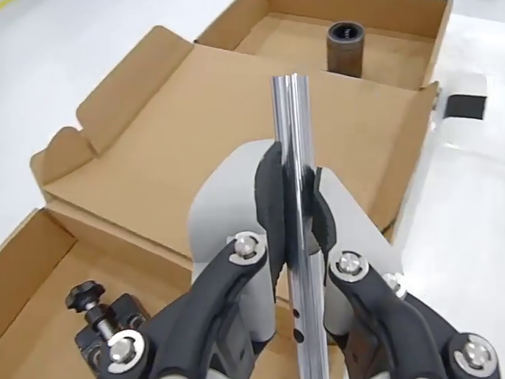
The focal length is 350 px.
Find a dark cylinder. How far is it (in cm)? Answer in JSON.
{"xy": [345, 36], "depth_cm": 47.0}
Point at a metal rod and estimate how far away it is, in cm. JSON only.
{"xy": [290, 89], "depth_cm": 12.7}
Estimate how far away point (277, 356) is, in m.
0.298
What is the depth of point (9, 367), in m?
0.303
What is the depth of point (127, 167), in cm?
37.3
